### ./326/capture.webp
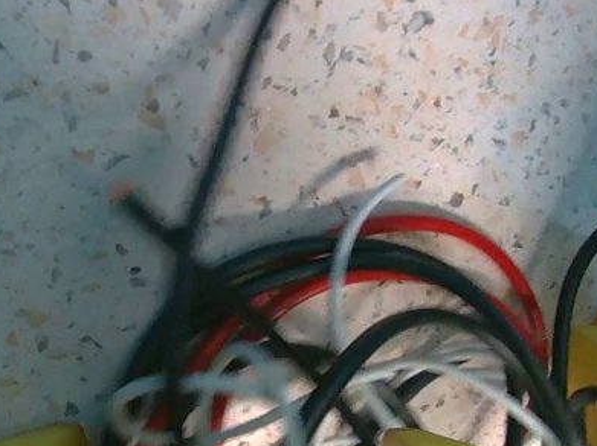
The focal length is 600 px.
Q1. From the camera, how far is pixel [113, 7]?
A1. 7.9 centimeters

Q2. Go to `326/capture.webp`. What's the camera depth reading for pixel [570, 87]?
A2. 13.8 centimeters

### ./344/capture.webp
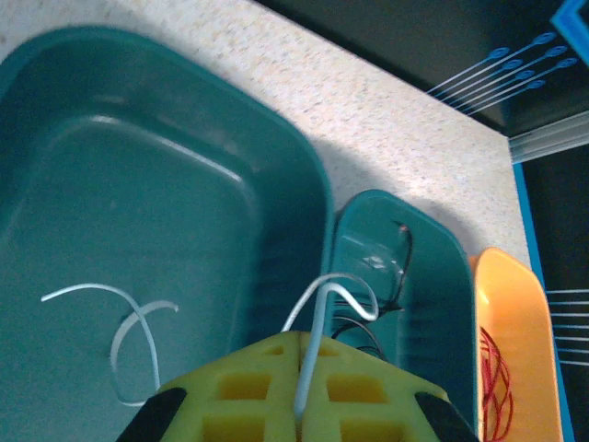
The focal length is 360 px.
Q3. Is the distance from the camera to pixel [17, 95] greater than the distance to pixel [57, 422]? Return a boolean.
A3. false

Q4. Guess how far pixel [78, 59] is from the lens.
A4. 15.3 centimeters

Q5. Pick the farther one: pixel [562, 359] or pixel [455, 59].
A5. pixel [562, 359]

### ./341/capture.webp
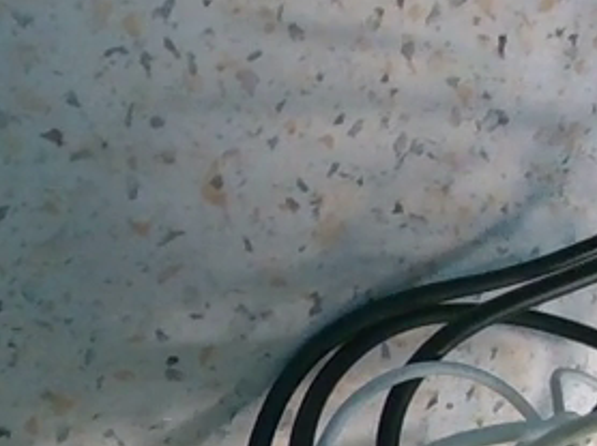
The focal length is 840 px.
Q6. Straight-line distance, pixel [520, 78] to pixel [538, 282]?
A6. 3.4 centimeters

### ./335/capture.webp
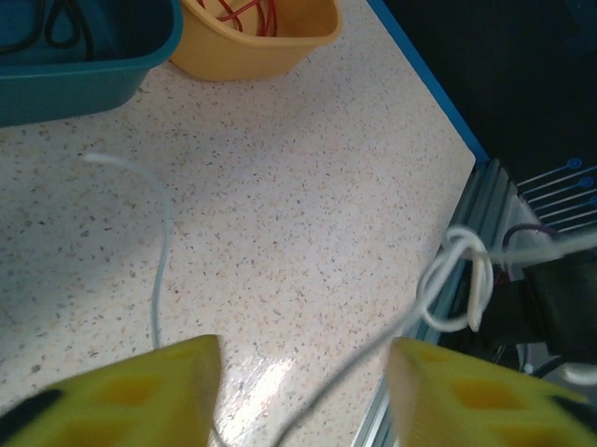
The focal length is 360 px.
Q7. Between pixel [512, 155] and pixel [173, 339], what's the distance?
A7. 58.8 centimeters

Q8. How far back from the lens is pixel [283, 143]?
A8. 31.7 centimeters

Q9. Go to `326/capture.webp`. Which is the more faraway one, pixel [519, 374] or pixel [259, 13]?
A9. pixel [519, 374]

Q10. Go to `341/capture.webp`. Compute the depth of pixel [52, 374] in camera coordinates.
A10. 10.2 centimeters

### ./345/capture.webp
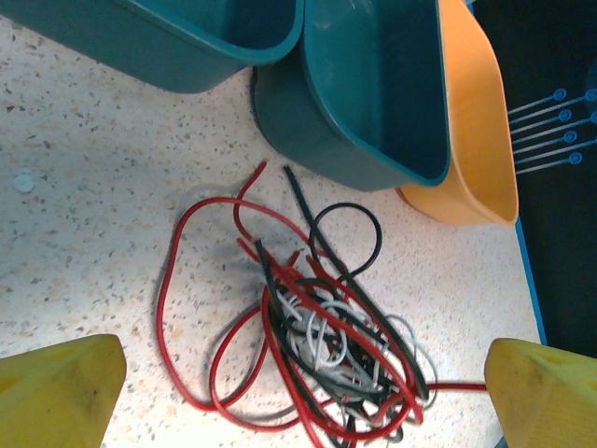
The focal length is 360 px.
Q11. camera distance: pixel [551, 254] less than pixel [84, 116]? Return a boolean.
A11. false

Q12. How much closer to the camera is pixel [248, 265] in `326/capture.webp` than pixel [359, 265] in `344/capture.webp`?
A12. 21.2 centimeters

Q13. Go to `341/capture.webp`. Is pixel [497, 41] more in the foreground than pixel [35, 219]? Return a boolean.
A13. false

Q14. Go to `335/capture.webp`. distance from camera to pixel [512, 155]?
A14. 58.4 centimeters

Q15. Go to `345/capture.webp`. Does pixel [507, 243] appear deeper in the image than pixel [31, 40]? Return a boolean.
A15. true

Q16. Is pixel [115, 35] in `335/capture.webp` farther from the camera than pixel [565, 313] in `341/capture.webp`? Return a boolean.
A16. true

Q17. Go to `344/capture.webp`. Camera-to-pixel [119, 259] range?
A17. 19.4 centimeters

